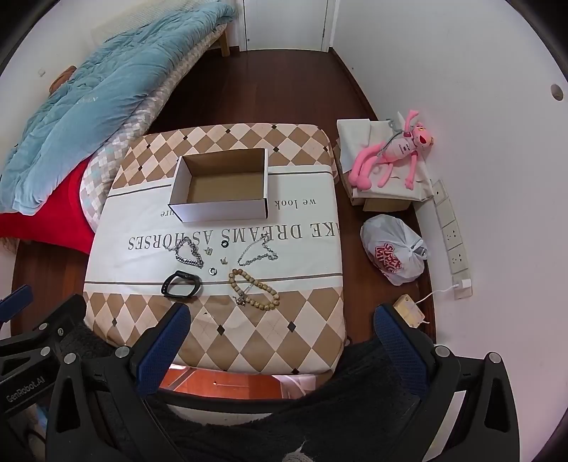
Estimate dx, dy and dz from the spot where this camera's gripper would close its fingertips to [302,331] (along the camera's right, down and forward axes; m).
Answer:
(0.034, 0.114, 0.218)

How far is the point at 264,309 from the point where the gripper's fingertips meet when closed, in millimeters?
244

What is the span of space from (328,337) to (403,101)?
1.063 meters

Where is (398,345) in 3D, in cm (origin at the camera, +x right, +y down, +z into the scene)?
(5.2, 4.6, 8.0)

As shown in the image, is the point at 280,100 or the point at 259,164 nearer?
the point at 259,164

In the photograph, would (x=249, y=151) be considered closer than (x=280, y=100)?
Yes

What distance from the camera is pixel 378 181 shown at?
29.89 inches

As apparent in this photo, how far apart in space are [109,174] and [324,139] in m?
0.622

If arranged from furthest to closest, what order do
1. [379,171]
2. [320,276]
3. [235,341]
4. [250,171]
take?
[379,171]
[250,171]
[320,276]
[235,341]

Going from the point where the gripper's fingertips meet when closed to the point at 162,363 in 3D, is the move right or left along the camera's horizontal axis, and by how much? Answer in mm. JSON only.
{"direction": "left", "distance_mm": 52}

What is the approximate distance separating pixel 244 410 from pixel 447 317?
0.749 m

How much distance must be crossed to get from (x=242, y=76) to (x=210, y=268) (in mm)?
1718

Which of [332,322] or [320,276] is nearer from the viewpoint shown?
[332,322]

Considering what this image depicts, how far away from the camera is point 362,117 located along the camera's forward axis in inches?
47.63

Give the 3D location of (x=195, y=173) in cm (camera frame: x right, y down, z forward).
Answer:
(-19.2, -15.0, 44.3)

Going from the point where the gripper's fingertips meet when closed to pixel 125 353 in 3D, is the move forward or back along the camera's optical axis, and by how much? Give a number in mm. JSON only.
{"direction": "back", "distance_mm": 67}

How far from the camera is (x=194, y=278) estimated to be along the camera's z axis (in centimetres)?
37.0

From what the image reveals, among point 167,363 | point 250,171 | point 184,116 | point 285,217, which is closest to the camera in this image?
point 167,363

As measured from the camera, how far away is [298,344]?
339mm

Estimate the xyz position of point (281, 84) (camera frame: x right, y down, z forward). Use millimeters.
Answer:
(0, -1178, 1330)

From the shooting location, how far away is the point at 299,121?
1.161 metres

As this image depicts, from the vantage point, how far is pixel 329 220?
42.1 cm

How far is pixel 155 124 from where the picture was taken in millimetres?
1155

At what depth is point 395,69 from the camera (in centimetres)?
73.7

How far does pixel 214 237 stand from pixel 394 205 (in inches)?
29.24

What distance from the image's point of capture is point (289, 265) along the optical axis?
1.273 ft

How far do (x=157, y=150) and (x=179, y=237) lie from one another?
0.292 meters
